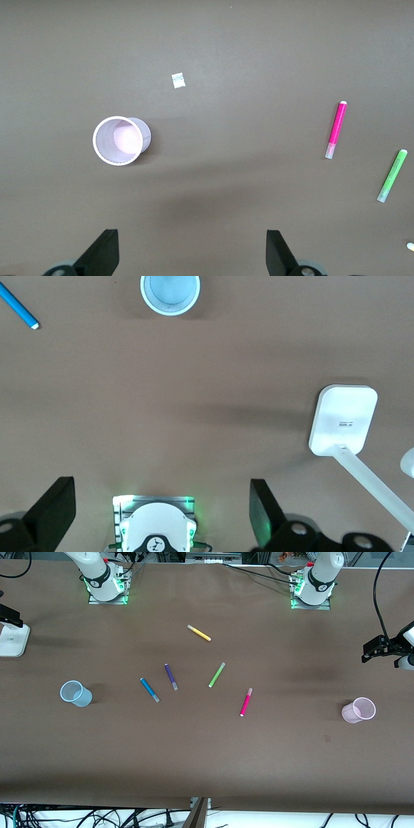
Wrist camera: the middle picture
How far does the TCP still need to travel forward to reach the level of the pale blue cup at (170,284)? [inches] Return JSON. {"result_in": 15.5}
